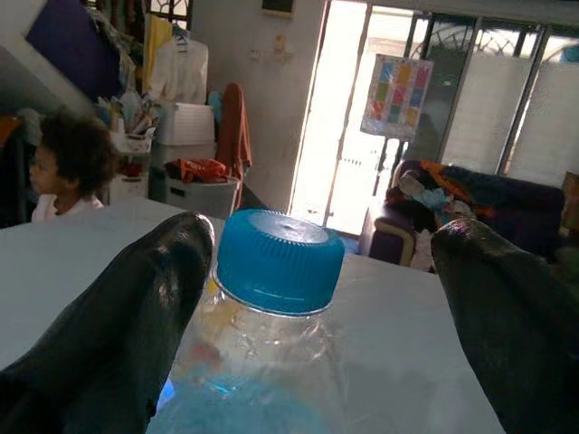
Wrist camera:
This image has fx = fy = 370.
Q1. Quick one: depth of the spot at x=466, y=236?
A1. About 0.089 m.

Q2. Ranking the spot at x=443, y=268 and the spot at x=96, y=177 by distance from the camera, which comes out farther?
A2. The spot at x=96, y=177.

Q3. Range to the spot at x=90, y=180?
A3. About 0.928 m.

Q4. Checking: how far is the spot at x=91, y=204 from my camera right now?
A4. About 0.954 m.

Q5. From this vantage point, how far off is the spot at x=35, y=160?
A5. About 0.904 m.

